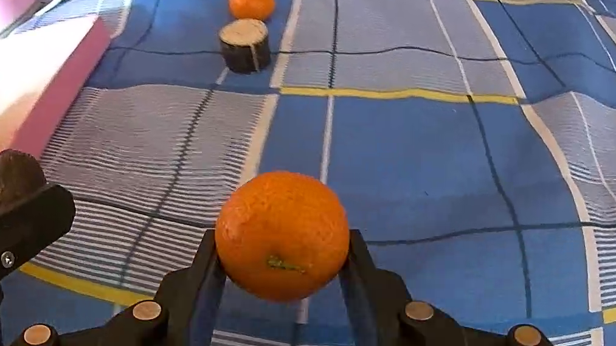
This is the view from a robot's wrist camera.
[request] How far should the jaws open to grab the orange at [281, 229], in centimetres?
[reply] approx. 3.7 centimetres
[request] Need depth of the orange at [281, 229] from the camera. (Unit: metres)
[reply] approx. 0.093 metres
